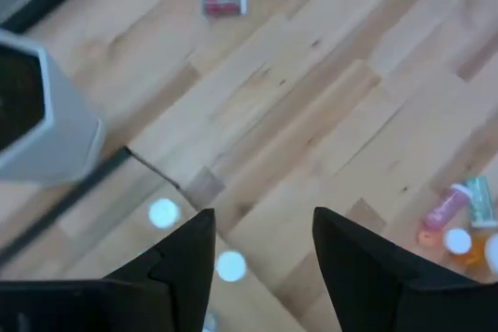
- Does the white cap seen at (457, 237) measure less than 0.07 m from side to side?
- Yep
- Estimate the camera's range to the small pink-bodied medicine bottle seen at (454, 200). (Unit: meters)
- 0.370 m
